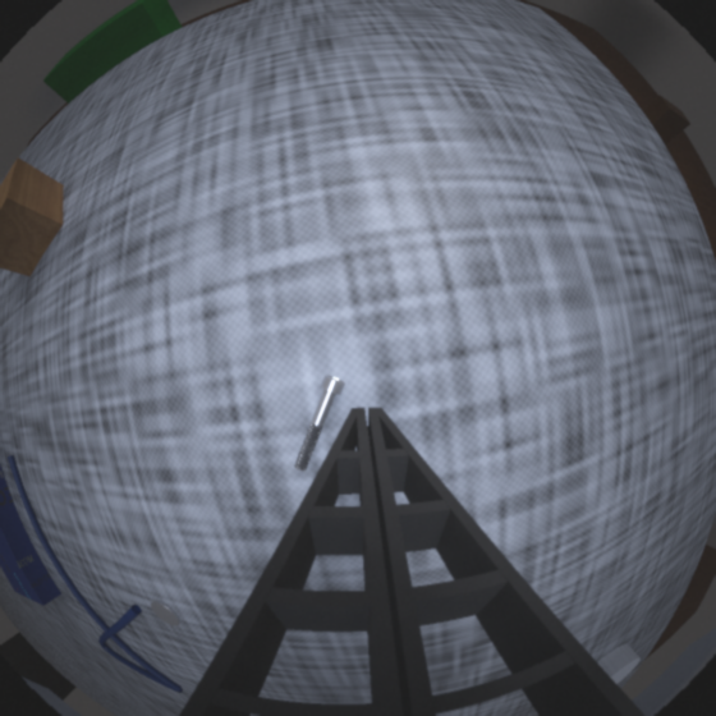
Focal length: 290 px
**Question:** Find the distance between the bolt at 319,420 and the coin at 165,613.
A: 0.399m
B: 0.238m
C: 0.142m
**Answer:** C

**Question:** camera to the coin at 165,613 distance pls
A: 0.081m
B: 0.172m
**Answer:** A

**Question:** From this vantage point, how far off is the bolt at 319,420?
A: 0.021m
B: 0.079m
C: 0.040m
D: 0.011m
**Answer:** B

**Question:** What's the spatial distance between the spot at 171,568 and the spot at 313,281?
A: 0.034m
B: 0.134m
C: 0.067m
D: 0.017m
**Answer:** B

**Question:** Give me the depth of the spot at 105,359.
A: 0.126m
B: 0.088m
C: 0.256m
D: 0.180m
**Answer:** B

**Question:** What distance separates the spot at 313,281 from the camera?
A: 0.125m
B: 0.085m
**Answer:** B

